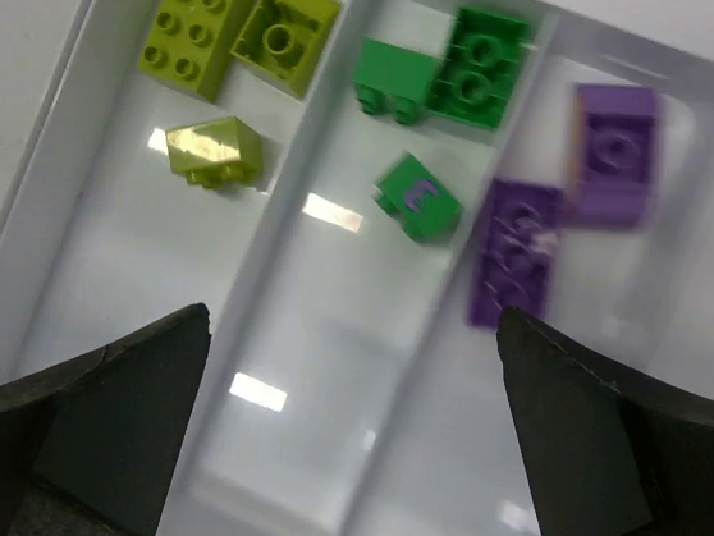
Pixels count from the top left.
1. need to line the fingers up with the tray at (296, 227), which way, left or right?
left
2. Forward distance along the approach axis, fingertips to the tray at (296, 227)? (in millimetres) Digits only.
82
